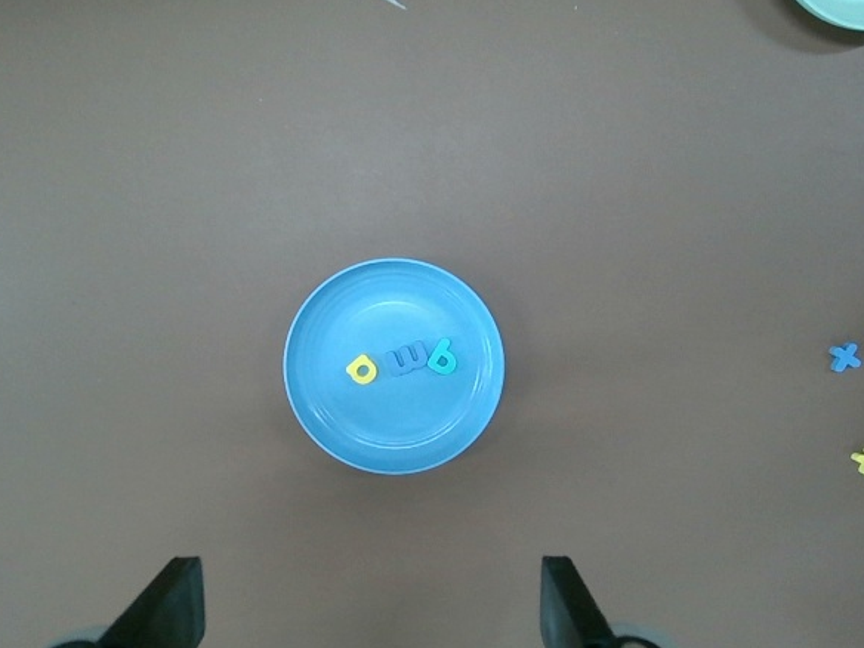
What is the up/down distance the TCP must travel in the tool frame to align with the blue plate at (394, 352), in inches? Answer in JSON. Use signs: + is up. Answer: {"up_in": 1.2}
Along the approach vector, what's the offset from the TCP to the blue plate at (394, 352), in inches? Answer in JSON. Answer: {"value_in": 14.6}
